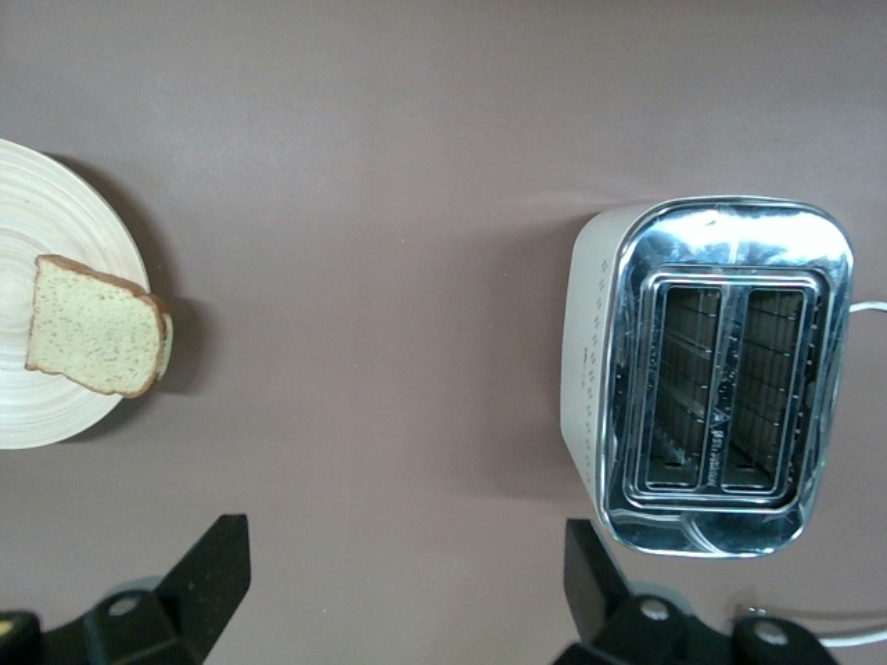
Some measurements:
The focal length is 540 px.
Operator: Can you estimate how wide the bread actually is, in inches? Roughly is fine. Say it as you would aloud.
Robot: five inches
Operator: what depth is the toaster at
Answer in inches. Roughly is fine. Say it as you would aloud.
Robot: fourteen inches
